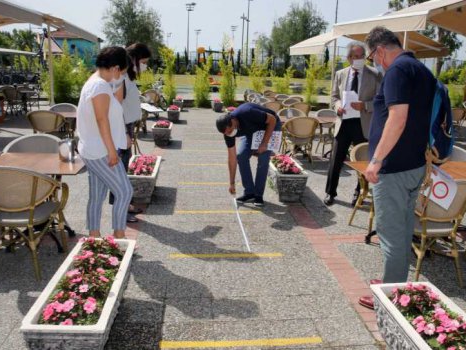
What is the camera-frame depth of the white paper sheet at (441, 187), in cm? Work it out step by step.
Opposite edges: (425, 178), (455, 197)
Actual size across the line of sight ≈ 23.6 cm
Size in pixels = √((455 − 425)² + (197 − 178)²) = 36 px
Focal length ≈ 450 px
Distance from the camera = focal length × actual size ÷ size in pixels = 450 × 23.6 ÷ 36 = 295.0 cm
